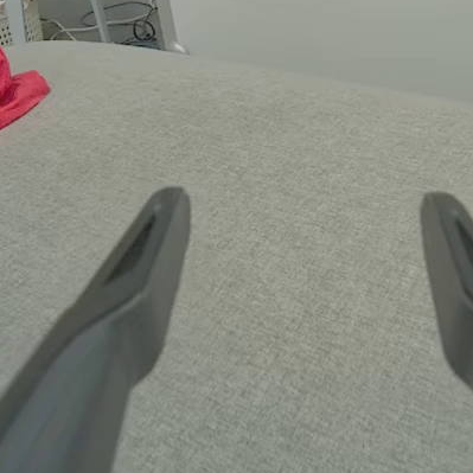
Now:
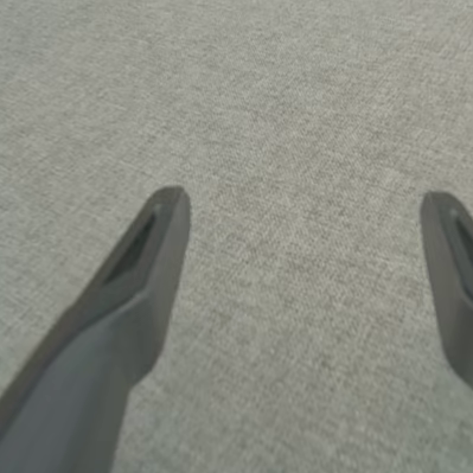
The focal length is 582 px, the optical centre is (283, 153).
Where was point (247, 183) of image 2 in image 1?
[325, 273]
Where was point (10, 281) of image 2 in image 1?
[188, 334]
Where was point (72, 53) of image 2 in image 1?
[183, 181]
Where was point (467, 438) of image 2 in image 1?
[469, 410]
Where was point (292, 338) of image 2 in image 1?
[368, 363]
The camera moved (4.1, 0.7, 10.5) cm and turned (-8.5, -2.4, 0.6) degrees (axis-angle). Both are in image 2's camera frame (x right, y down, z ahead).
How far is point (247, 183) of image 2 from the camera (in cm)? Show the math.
Match in image 1: (325, 273)
Lens distortion: small
Without the rotation = (325, 273) rotated by (8.5, 2.4, -0.6) degrees = (349, 185)
Shift in x = 349 - 247 = 102 px
Pixels from centre = 349 - 283 = 66 px
Depth = (focal length × move right - pixels from centre × move ahead) / shift = (582 × 4.1 - 66 × 10.5) / 102 = (2386.2 - 693) / 102 = 1693.2 / 102 = 16.6 cm
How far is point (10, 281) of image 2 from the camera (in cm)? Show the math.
Match in image 1: (188, 334)
Lens distortion: small
Without the rotation = (188, 334) rotated by (8.5, 2.4, -0.6) degrees = (217, 243)
Shift in x = 217 - 10 = 207 px
Pixels from centre = 217 - 283 = -66 px
Depth = (focal length × move right - pixels from centre × move ahead) / shift = (582 × 4.1 - (-66) × 10.5) / 207 = (2386.2 - (-693)) / 207 = 3079.2 / 207 = 14.9 cm
